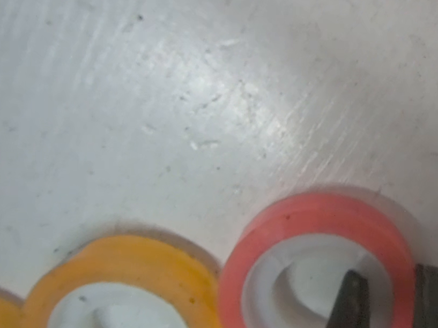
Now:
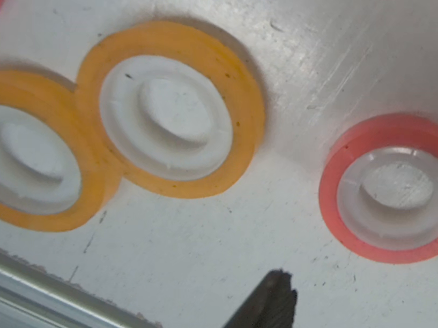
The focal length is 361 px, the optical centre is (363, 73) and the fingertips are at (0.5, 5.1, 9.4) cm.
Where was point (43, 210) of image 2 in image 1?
out of view
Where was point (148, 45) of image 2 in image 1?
[106, 271]
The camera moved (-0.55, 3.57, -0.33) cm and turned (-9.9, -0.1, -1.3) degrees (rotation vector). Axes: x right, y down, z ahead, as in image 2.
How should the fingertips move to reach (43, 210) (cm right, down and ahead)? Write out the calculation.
Same point in image 1: out of view, so can't triangulate
Depth ≈ 12.5 cm
Right of the camera ≈ -11.2 cm
Down from the camera ≈ 4.4 cm
Offset = (right, down, depth) - fingertips = (-11.2, 4.4, 12.5) - (0.5, 5.1, 9.4) = (-11.7, -0.7, 3.1) cm
Between the fingers? no
